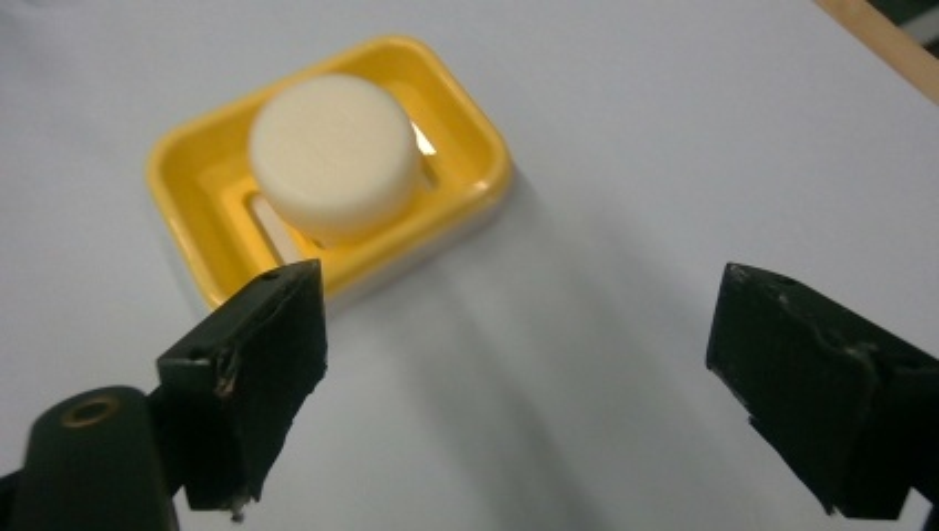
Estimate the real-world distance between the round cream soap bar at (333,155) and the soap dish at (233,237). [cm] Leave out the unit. 6.0
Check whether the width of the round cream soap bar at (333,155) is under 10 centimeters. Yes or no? Yes.
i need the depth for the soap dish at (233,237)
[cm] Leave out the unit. 20.1
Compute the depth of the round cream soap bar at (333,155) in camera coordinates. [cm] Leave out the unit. 17.9
